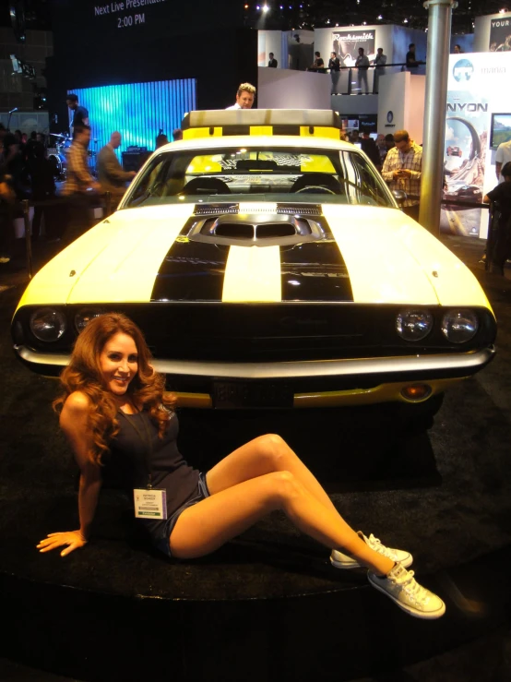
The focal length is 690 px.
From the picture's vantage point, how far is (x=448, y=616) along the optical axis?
2127 millimetres

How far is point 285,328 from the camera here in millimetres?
2428

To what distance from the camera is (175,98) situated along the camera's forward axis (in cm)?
1442

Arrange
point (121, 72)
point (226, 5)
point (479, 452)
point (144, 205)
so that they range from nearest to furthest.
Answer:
point (479, 452) < point (144, 205) < point (226, 5) < point (121, 72)

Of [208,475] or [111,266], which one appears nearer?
[208,475]

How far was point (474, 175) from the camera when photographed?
930 cm

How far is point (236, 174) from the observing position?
4.20 meters

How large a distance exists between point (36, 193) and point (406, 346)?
7.01 meters

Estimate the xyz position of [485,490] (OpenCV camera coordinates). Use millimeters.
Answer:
(917, 596, 2752)

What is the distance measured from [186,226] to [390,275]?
1013 millimetres

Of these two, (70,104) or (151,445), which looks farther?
(70,104)

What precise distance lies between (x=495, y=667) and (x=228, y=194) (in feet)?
8.64

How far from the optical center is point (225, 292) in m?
2.44

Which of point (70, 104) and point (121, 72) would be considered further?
point (121, 72)

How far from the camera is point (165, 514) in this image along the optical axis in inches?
82.4

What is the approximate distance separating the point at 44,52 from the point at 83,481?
26.3m

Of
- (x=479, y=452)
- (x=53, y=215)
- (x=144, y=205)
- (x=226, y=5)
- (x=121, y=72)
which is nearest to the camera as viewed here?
(x=479, y=452)

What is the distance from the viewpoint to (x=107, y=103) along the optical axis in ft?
54.4

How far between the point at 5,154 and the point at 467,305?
7.22m

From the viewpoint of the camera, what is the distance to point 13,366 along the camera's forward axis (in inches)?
167

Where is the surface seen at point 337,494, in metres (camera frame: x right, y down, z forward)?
(0.32, 0.60, 2.72)

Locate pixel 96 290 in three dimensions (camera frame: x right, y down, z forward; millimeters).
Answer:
(-586, -187, 2543)

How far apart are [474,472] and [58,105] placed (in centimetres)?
1827
